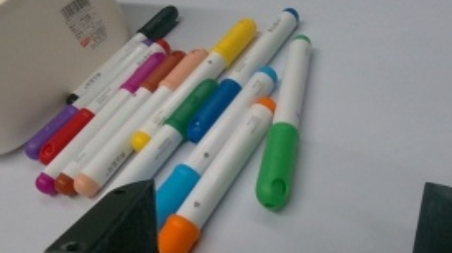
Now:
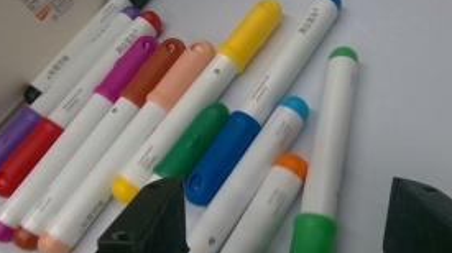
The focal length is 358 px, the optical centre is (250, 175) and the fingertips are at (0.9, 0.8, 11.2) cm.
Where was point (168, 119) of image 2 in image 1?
[173, 94]
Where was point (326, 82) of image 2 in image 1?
[288, 57]
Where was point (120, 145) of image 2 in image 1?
[139, 114]
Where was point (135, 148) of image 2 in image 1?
[149, 114]
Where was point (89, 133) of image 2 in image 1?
[115, 112]
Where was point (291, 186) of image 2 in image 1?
[264, 114]
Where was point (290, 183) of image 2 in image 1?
[262, 111]
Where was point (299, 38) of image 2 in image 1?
[268, 34]
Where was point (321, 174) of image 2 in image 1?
[285, 104]
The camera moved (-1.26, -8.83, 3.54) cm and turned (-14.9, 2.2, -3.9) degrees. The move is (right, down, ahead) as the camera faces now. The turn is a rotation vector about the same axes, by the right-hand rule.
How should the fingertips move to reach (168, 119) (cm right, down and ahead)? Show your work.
In image 1: (173, 94)
Lens distortion: small
With the camera's turn undone = (173, 94) rotated by (14.9, -2.2, 3.9) degrees = (159, -20)
Parallax in y = -20 - 119 = -139 px
Pixels from centre = -20 - 175 = -195 px
Depth = (focal length * move down - pixels from centre * move ahead) / parallax = (358 * (-8.83) - (-195) * 3.54) / (-139) = (-3161.14 - (-690.3)) / (-139) = -2470.84 / (-139) = 17.8 cm
Right of the camera = (x - centre x) * depth / focal length = (168 - 250) * 17.8 / 358 = -4.1 cm
Down from the camera = (y - centre y) * depth / focal length = (119 - 175) * 17.8 / 358 = -2.8 cm
Offset = (right, down, depth) - fingertips = (-4.1, -2.8, 17.8) - (0.9, 0.8, 11.2) = (-5.0, -3.6, 6.6) cm
Would closing now pinch that exact spot? no
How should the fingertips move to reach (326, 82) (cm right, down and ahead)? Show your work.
In image 1: (288, 57)
Lens distortion: small
With the camera's turn undone = (288, 57) rotated by (14.9, -2.2, 3.9) degrees = (291, -55)
Parallax in y = -55 - 82 = -137 px
Pixels from centre = -55 - 175 = -230 px
Depth = (focal length * move down - pixels from centre * move ahead) / parallax = (358 * (-8.83) - (-230) * 3.54) / (-137) = (-3161.14 - (-814.2)) / (-137) = -2346.94 / (-137) = 17.1 cm
Right of the camera = (x - centre x) * depth / focal length = (326 - 250) * 17.1 / 358 = 3.6 cm
Down from the camera = (y - centre y) * depth / focal length = (82 - 175) * 17.1 / 358 = -4.4 cm
Offset = (right, down, depth) - fingertips = (3.6, -4.4, 17.1) - (0.9, 0.8, 11.2) = (2.7, -5.2, 5.9) cm
Would closing now pinch that exact spot? no
